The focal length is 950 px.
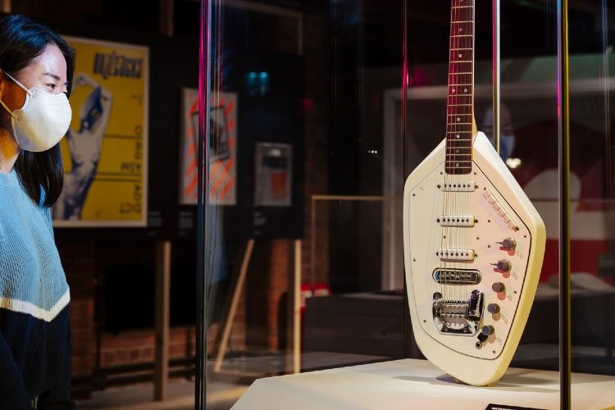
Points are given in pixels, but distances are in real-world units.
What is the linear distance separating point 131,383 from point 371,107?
273 centimetres

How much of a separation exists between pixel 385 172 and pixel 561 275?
1635 millimetres

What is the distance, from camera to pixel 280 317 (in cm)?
441

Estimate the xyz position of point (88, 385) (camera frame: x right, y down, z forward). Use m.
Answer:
(-1.12, 0.93, 4.85)

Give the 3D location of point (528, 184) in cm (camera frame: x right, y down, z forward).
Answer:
(77, -7, 329)

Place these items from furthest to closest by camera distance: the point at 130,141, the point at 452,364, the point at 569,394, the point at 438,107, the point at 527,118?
the point at 130,141, the point at 527,118, the point at 438,107, the point at 452,364, the point at 569,394

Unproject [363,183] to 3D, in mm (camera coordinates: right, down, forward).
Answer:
(191, -74, 3227)

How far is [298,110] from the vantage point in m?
4.79

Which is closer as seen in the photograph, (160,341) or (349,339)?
(349,339)

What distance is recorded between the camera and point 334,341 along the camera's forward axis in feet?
8.96

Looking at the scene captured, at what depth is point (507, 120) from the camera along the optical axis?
11.6 ft

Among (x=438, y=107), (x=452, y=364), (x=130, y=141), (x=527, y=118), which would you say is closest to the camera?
(x=452, y=364)

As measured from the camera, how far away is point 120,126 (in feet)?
15.0

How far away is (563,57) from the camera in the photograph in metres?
1.62

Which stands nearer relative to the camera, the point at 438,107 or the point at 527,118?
the point at 438,107

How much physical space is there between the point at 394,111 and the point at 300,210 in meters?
1.93

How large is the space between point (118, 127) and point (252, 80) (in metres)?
0.73

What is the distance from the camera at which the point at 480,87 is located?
323 cm

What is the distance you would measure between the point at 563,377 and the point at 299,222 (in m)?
3.34

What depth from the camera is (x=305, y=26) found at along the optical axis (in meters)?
4.59

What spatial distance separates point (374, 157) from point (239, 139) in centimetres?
132

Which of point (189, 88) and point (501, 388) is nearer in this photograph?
point (501, 388)

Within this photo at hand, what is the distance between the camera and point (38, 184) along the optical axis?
5.88 ft
